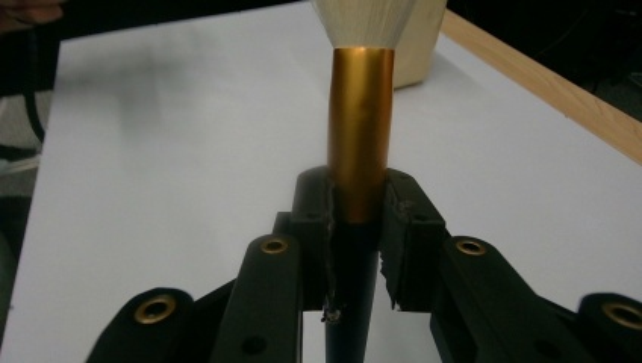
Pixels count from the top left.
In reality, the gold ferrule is 14 mm wide.
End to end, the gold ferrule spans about 40 mm.
